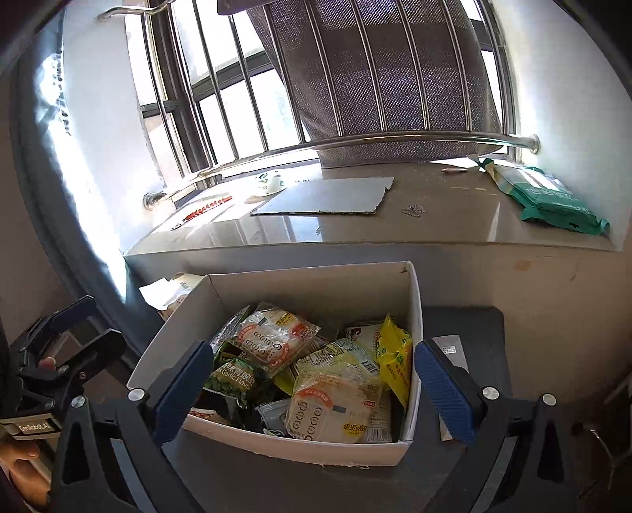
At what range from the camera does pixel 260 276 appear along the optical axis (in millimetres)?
321

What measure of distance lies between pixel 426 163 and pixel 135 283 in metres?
0.903

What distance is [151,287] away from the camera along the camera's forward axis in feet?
1.304

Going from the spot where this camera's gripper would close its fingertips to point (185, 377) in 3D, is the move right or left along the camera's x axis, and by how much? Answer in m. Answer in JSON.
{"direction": "left", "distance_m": 0.050}

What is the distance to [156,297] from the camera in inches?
15.38

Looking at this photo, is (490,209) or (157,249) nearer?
(490,209)

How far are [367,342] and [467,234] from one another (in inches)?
8.11

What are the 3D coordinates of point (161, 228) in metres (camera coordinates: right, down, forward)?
(-0.474, -0.142, 0.660)

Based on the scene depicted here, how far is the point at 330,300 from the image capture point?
1.048 ft

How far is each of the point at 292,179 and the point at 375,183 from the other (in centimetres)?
28.7

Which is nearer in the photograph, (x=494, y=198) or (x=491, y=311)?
(x=491, y=311)

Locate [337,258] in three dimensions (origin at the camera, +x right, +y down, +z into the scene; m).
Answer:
(0.038, -0.021, 0.350)

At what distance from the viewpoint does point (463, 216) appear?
32.6 cm

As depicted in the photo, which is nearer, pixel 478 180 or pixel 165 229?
pixel 478 180

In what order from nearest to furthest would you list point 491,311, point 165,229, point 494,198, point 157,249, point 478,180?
point 491,311 → point 494,198 → point 478,180 → point 157,249 → point 165,229

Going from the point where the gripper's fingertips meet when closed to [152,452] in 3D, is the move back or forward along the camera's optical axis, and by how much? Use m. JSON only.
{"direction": "back", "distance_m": 0.089}

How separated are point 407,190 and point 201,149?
2.824 feet

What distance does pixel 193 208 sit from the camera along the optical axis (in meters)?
0.725

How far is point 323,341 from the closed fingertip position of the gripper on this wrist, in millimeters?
172

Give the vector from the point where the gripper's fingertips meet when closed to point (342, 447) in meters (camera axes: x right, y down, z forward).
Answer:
(0.020, 0.080, 0.002)

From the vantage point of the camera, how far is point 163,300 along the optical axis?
389mm

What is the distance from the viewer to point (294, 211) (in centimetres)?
46.2

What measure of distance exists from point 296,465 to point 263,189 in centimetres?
60.7

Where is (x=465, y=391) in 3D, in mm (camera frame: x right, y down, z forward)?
(53, 41, 64)

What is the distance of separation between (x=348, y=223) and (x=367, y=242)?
69 mm

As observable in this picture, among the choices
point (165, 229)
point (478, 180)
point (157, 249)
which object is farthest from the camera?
point (165, 229)

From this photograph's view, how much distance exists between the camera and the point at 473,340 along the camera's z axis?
282 millimetres
